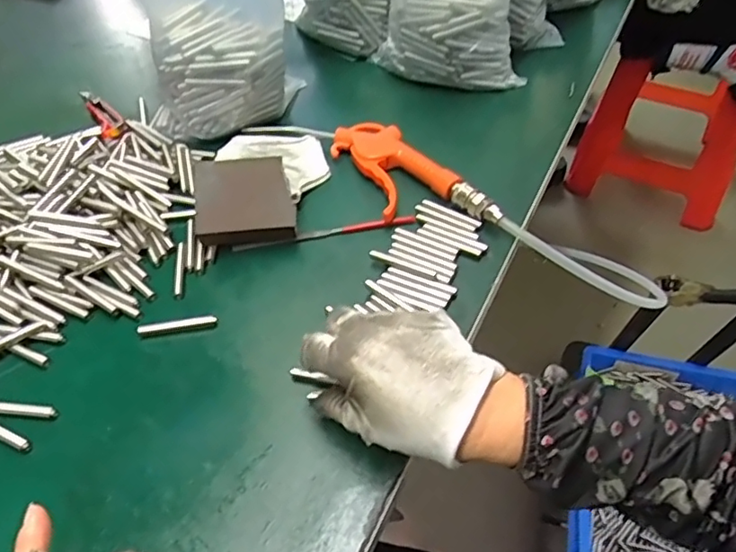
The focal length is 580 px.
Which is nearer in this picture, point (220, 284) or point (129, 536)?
point (129, 536)

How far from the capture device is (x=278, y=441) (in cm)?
38.4

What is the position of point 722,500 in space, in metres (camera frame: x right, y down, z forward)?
(0.195, 0.123, 0.317)

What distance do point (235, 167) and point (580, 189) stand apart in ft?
4.744

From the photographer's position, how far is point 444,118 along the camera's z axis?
688 millimetres

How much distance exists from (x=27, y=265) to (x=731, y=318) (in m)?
1.062

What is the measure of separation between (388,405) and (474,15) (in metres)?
0.437

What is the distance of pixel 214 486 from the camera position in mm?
364

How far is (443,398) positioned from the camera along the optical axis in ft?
1.026

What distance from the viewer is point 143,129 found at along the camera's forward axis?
605 millimetres

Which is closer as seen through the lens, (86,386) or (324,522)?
(324,522)

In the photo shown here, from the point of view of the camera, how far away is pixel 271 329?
0.445m

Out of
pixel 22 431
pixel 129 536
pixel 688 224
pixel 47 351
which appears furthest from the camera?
pixel 688 224

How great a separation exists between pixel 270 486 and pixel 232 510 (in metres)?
0.026

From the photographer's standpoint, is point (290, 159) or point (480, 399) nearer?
point (480, 399)

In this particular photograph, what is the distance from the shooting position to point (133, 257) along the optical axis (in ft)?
1.621

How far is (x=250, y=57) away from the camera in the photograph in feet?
1.810

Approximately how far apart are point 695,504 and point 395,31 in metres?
0.529

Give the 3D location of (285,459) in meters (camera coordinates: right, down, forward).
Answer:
(-0.054, 0.119, 0.375)

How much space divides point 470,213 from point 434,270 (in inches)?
2.96

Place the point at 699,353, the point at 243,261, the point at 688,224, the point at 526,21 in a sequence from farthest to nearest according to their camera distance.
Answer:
the point at 688,224
the point at 699,353
the point at 526,21
the point at 243,261

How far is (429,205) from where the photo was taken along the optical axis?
524 millimetres

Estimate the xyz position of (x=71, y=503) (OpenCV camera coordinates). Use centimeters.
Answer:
(-18.4, 14.1, 35.9)
